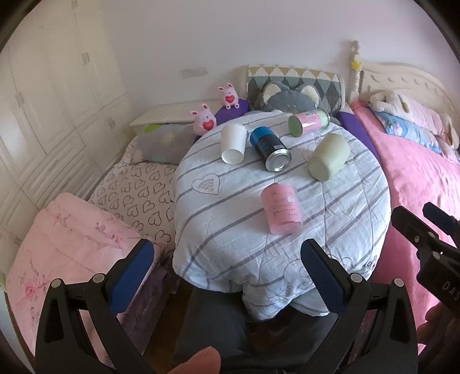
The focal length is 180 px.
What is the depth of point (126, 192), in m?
1.056
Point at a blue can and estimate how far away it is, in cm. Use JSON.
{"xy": [277, 156], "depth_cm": 35.4}
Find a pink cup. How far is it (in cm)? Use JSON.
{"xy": [280, 200], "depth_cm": 26.4}
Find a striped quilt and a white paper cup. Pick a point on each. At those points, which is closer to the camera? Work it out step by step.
Striped quilt: at (227, 249), depth ≈ 28.8 cm
White paper cup: at (233, 134), depth ≈ 40.8 cm
Compare the depths: 28.8 < 40.8
Closer to the camera: striped quilt
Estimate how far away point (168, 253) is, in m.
0.720
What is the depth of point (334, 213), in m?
0.289
